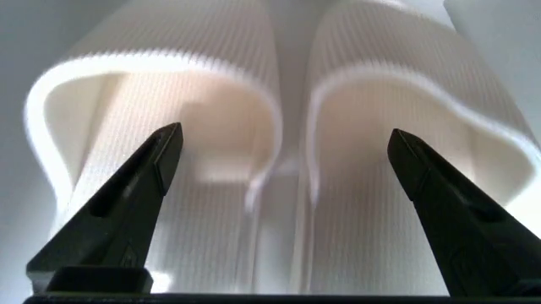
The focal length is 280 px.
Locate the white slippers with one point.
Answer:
(347, 215)

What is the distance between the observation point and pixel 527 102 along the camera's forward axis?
0.178 meters
